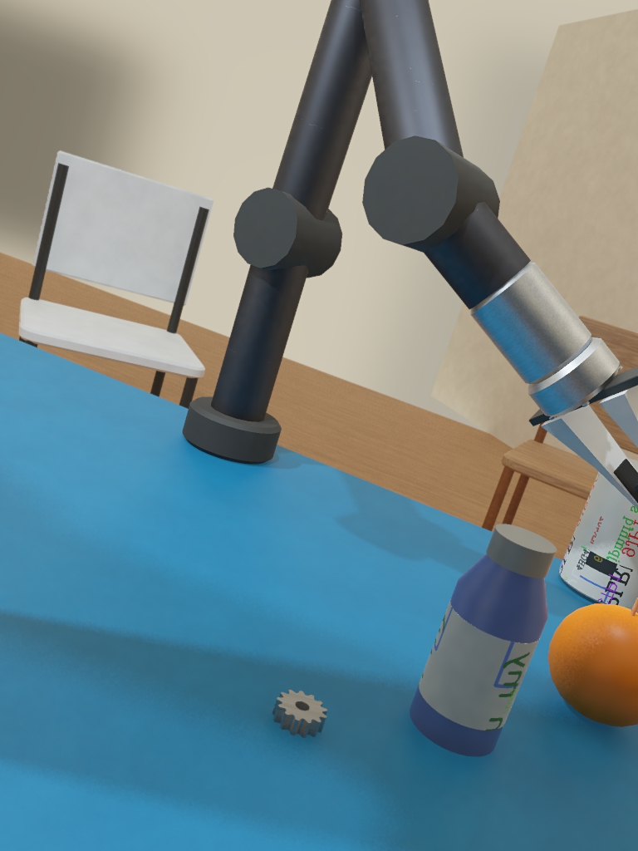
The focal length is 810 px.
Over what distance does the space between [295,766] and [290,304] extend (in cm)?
43.8

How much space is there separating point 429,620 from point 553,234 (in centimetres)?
462.8

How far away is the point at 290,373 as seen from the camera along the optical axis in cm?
487.8

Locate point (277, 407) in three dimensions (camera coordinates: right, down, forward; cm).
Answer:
(-20.2, -8.6, 391.0)

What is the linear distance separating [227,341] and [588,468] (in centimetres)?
338.6

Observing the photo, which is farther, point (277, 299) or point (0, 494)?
point (277, 299)

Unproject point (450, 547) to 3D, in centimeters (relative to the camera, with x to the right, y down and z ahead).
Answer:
(10.9, 10.0, 67.1)

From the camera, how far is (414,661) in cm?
46.3

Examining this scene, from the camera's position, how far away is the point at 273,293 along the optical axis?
0.69 meters

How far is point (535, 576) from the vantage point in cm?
37.4

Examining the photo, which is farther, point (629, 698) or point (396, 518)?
point (396, 518)

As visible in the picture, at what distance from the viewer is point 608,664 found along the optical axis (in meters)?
0.43

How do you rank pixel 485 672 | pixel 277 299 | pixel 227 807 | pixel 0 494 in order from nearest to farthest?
pixel 227 807 < pixel 485 672 < pixel 0 494 < pixel 277 299

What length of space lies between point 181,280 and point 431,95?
1811mm

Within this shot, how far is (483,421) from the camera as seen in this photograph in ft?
16.61

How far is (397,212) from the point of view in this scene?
50.8 cm

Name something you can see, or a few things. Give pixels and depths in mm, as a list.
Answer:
- gear (299, 714): 364 mm

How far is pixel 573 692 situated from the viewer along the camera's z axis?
44.4 cm
